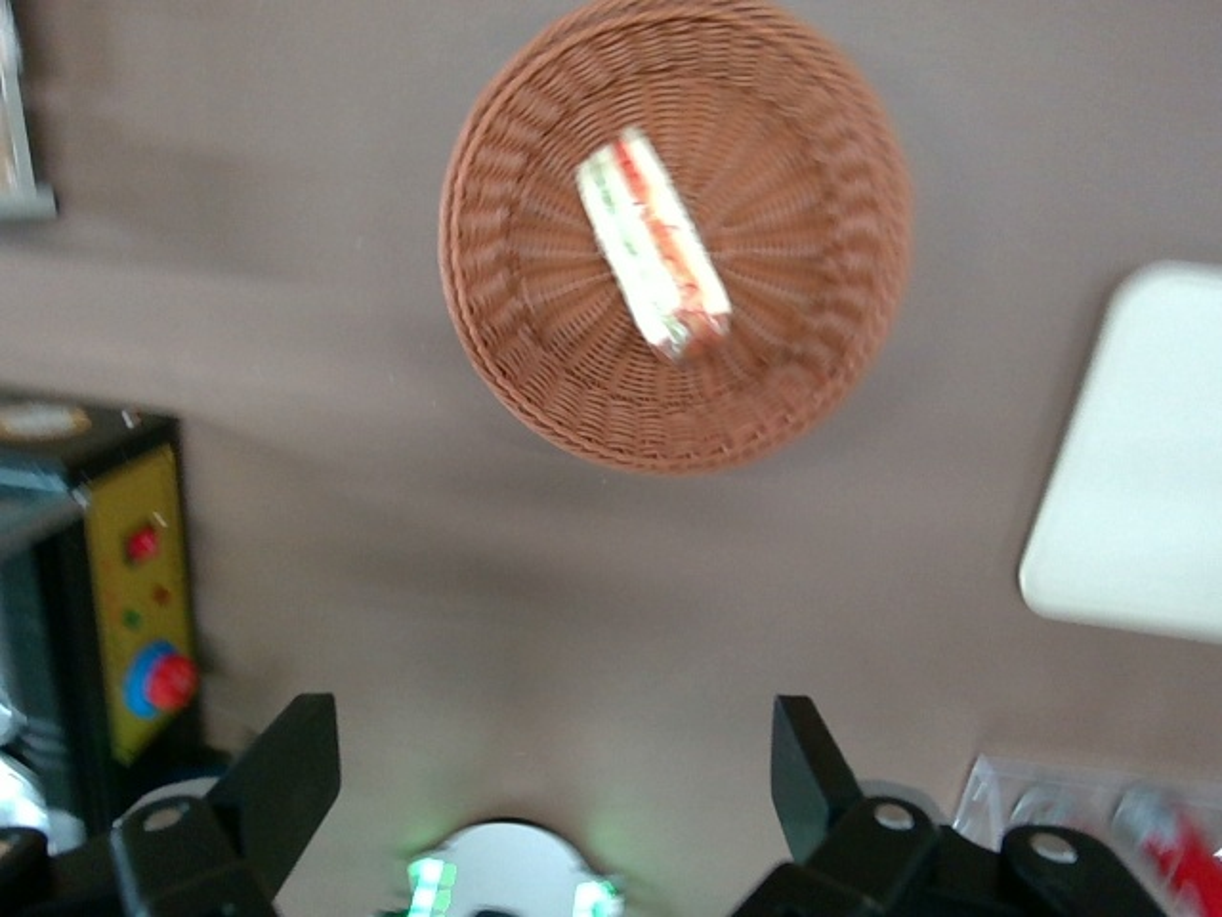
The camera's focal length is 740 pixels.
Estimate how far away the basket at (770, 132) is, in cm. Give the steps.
Actual span ≈ 29.2 cm
Edge pixels: (440, 236), (907, 236)
Span in pixels = 907 − 440 = 467 px
Distance from the camera = focal length × actual span / span in pixels = 740 × 29.2 / 467 = 46.3 cm
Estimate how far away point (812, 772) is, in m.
0.116
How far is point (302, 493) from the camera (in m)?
0.599
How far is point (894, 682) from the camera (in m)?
0.629
